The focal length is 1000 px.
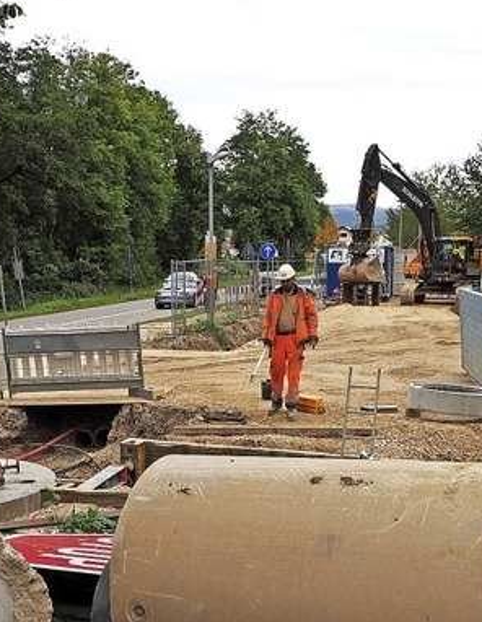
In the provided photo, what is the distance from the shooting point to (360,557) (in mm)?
3522

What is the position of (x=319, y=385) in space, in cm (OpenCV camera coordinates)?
(123, 115, 1538)

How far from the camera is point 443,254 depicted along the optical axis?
1271 inches

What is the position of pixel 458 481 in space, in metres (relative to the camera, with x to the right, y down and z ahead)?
(0.82, 0.64, 3.68)

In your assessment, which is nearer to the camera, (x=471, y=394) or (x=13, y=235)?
(x=471, y=394)

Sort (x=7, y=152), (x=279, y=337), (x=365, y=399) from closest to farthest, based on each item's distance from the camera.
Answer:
(x=279, y=337), (x=365, y=399), (x=7, y=152)

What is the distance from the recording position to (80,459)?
1140 cm

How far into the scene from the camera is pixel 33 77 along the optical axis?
46906 millimetres

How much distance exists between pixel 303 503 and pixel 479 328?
10.7m

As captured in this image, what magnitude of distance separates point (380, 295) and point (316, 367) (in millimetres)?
15940

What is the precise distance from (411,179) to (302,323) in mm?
18393

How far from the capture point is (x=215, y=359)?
19.3 meters

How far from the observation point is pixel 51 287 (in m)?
47.7

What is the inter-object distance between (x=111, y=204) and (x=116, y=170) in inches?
109

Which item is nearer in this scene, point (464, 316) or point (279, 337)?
point (279, 337)

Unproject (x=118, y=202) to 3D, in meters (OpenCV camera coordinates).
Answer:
(-6.25, -5.44, 52.54)

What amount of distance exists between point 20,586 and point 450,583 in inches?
85.3

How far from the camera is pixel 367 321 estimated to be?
86.0 feet

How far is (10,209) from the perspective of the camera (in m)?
46.2

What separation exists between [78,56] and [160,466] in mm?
51491

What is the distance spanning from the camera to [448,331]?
23595 millimetres

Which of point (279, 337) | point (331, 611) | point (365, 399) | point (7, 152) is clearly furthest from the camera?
point (7, 152)

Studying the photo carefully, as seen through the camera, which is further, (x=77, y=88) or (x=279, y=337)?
(x=77, y=88)
